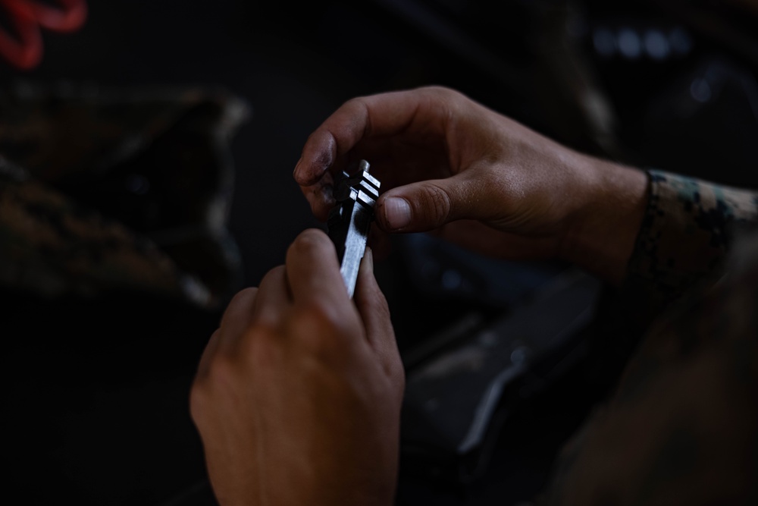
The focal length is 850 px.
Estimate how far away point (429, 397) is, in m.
0.55
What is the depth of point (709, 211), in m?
0.52
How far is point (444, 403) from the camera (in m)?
0.55
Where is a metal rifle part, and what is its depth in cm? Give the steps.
Location: (352, 219)
Endpoints: (348, 293), (361, 160)
Size in the image = √((361 − 348)² + (293 − 160)²) = 134 px
Real size ≈ 6.6 cm
Depth = focal length × real size / size in the image = 850 × 6.6 / 134 = 41.9 cm
